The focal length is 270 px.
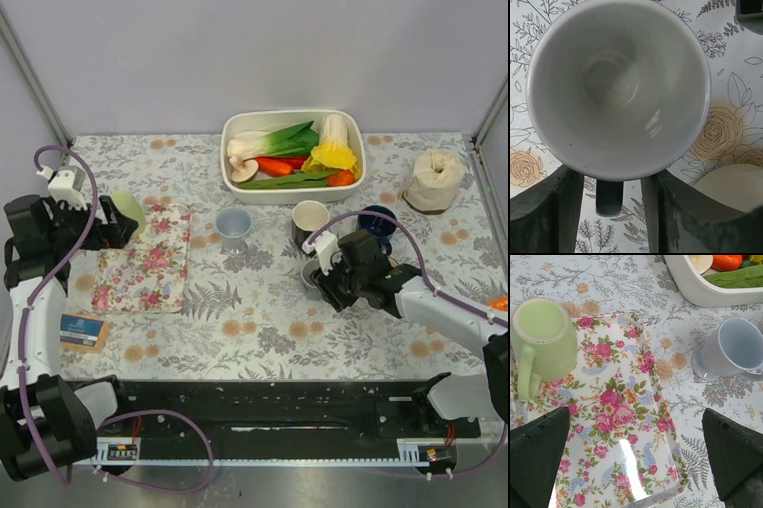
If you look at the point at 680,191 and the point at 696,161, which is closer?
the point at 680,191

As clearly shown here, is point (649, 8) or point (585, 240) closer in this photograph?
point (649, 8)

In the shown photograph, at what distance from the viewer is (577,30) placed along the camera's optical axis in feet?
0.338

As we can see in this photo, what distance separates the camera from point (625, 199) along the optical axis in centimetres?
20.4

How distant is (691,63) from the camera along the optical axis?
0.349ft

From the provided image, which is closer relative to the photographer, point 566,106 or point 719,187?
point 566,106

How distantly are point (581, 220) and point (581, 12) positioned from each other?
159 millimetres

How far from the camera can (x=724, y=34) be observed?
19.0 cm

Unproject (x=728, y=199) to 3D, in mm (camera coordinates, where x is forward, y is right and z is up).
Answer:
(162, 53, -43)

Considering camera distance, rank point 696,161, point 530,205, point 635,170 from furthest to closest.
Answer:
point 696,161
point 635,170
point 530,205

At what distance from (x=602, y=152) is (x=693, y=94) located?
0.044 meters

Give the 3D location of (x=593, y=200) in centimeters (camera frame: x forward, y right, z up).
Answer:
(20.0, -3.3, -5.5)

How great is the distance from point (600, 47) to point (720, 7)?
0.312ft

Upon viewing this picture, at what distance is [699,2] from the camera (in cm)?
18.3

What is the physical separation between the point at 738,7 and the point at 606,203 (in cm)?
11.4

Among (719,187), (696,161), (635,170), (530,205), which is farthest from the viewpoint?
(696,161)

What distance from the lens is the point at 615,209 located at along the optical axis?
136 mm

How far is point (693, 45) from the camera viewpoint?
9.9 centimetres

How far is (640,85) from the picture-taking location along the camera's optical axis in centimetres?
15.3

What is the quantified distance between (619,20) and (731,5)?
11.3 centimetres

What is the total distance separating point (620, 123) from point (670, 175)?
4.7 cm

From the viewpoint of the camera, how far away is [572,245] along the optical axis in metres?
0.108

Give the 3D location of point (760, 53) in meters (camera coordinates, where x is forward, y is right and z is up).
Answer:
(0.196, 0.086, 0.051)
